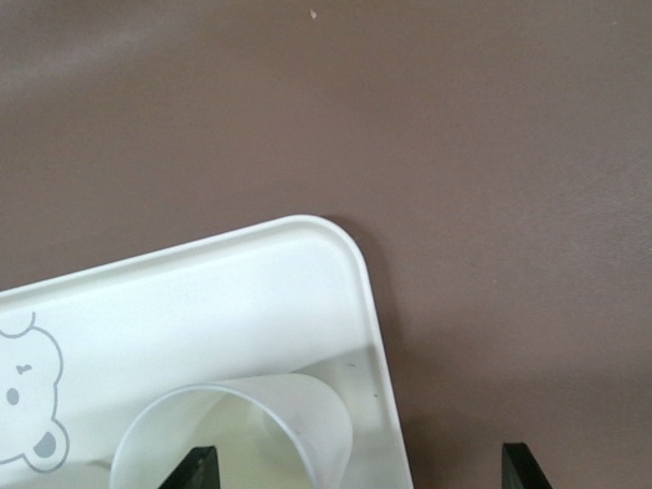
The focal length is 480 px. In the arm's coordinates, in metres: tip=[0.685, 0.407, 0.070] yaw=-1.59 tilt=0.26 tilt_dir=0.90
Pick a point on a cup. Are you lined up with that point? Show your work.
Cup: pixel (302, 449)
Going straight down, the gripper lands at: (395, 410)
Gap right in the image: about -0.019 m
Gap up in the image: about 0.002 m
Image right, in the arm's axes = (cos(yaw), sin(yaw)) = (cos(-1.59), sin(-1.59)) = (-0.019, -1.000)
Image up, in the arm's axes = (-sin(yaw), cos(yaw)) = (1.000, -0.019)
Move = gap right * image right + gap up * image up = -0.019 * (-0.019, -1.000) + 0.002 * (1.000, -0.019) = (0.002, 0.019) m
New position = tip + move = (0.685, 0.407) + (0.002, 0.019) = (0.687, 0.426) m
Length of the move = sqrt(0.002^2 + 0.019^2) = 0.019 m
Lined up (within 0.02 m)? 0.019 < 0.02, so yes
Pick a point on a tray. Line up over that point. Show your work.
Tray: pixel (271, 297)
Going straight down, the gripper lands at: (395, 410)
Gap right in the image: about -0.064 m
Gap up in the image: about 0.054 m
Image right, in the arm's axes = (cos(yaw), sin(yaw)) = (cos(-1.59), sin(-1.59)) = (-0.019, -1.000)
Image up, in the arm's axes = (-sin(yaw), cos(yaw)) = (1.000, -0.019)
Move = gap right * image right + gap up * image up = -0.064 * (-0.019, -1.000) + 0.054 * (1.000, -0.019) = (0.055, 0.063) m
New position = tip + move = (0.685, 0.407) + (0.055, 0.063) = (0.740, 0.470) m
Length of the move = sqrt(0.055^2 + 0.063^2) = 0.084 m
Lined up already (within 0.02 m)? 0.084 >= 0.02, so no
